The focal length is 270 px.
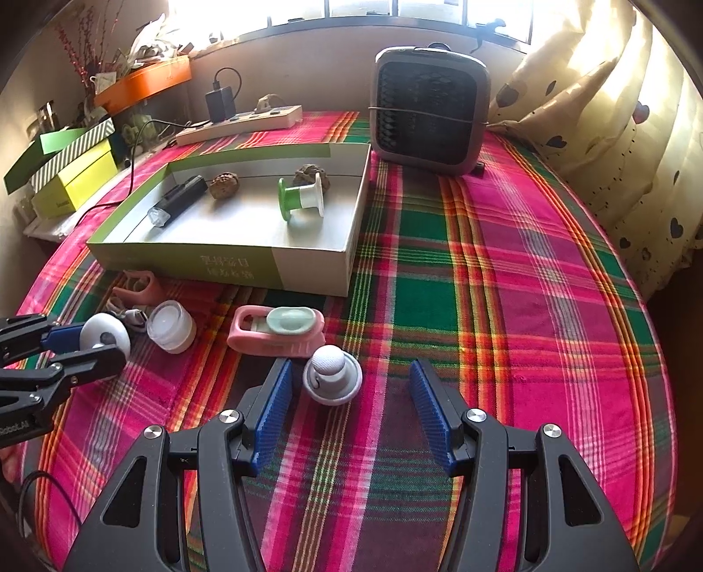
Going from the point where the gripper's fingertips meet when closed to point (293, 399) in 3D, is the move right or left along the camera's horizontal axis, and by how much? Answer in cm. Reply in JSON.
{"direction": "left", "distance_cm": 2.7}

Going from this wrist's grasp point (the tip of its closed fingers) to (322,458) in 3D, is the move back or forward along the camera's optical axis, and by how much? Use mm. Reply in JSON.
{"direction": "back", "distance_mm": 27}

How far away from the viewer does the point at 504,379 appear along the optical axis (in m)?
0.12

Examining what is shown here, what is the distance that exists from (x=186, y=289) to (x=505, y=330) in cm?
20.6

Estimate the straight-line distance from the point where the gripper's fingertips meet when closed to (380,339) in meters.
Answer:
0.02

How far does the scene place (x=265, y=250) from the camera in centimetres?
13.2

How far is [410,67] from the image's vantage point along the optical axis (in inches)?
6.97

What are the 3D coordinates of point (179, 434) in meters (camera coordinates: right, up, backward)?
(-0.056, -0.046, -0.068)

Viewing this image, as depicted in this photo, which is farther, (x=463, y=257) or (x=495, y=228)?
(x=495, y=228)

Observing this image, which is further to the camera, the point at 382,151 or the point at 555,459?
the point at 382,151

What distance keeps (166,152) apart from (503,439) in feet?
2.05

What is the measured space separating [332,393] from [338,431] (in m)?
0.02

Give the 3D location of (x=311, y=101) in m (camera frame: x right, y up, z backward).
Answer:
(-0.085, 0.430, -0.486)

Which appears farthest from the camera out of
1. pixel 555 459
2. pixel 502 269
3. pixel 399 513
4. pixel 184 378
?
pixel 502 269

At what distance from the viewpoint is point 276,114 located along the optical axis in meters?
0.36

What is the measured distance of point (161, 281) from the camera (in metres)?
0.17

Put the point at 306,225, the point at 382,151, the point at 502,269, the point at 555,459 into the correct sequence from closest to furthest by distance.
1. the point at 555,459
2. the point at 502,269
3. the point at 306,225
4. the point at 382,151

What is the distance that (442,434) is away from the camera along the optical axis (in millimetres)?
72

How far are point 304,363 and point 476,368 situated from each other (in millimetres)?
89

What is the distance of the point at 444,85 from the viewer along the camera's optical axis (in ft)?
0.58

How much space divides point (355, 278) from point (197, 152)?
0.40 meters

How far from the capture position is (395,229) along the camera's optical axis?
0.20 metres

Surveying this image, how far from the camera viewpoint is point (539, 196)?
241mm

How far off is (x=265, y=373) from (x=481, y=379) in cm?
10.9

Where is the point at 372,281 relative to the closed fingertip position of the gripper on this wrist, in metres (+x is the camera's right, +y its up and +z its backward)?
(0.013, 0.044, -0.033)

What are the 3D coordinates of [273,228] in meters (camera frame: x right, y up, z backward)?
(-0.058, 0.051, -0.196)

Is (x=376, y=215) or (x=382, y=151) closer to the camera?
(x=376, y=215)
